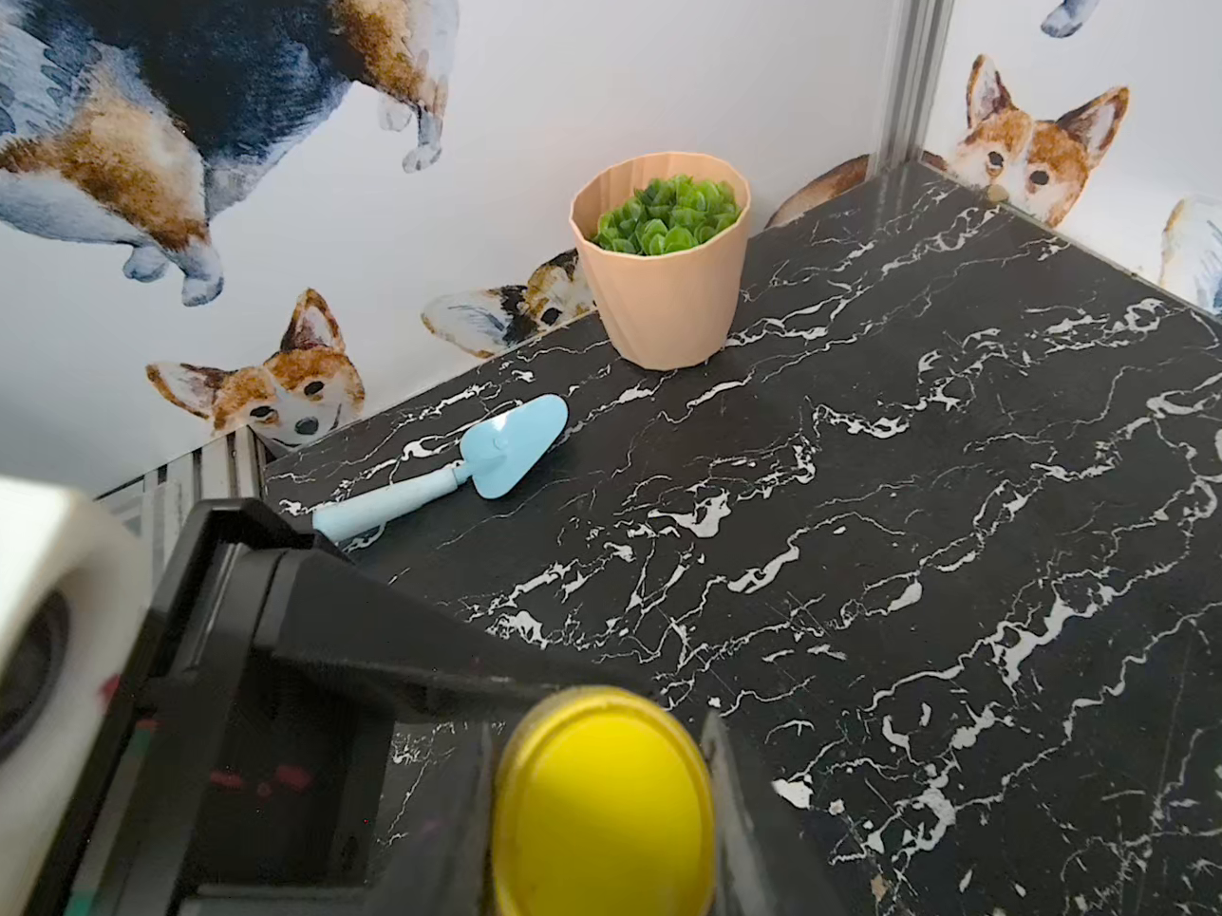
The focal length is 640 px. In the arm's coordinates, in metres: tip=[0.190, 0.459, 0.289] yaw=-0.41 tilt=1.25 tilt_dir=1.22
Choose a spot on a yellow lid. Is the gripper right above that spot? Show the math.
Yellow lid: pixel (601, 822)
Spot straight below the gripper: (614, 764)
Offset right in the image ≈ 0.000 m
Offset up in the image ≈ -0.009 m
Image right, in the arm's axes = (cos(yaw), sin(yaw)) = (cos(-0.41), sin(-0.41)) = (0.917, -0.399)
Image up, in the arm's axes = (-sin(yaw), cos(yaw)) = (0.399, 0.917)
Move = offset right * image right + offset up * image up = 0.000 * (0.917, -0.399) + (-0.009) * (0.399, 0.917) = (-0.004, -0.008) m
New position = tip + move = (0.190, 0.459) + (-0.004, -0.008) = (0.186, 0.451) m
Length of the move = sqrt((-0.004)^2 + (-0.008)^2) = 0.009 m
Lined up (within 0.02 m)? 0.009 < 0.02, so yes
